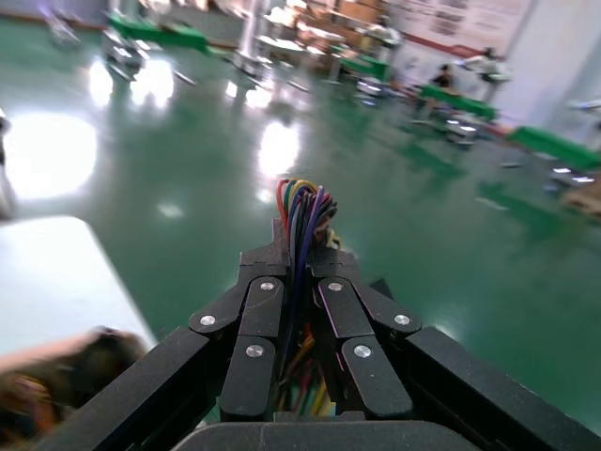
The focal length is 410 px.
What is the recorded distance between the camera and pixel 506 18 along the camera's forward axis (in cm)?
514.7

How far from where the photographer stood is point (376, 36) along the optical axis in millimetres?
5734

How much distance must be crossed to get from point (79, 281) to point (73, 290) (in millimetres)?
33

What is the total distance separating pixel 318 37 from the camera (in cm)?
568.9

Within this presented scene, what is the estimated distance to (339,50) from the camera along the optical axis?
577.8 cm

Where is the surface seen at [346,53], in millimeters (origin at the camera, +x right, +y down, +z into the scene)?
(620, -2405, 5800)

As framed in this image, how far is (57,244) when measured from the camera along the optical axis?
3.168 ft

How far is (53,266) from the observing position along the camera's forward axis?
2.975 ft

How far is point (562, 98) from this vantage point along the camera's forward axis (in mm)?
4913

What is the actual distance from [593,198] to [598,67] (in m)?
1.454

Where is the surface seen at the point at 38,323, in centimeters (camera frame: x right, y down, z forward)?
(-52.4, 19.7, 77.2)

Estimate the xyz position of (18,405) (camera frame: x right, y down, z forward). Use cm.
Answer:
(-31.6, 20.2, 42.8)

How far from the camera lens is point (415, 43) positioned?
5858 millimetres

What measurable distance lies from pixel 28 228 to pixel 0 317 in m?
0.294

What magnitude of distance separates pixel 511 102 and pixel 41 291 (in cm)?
568.7

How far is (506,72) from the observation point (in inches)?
204.68
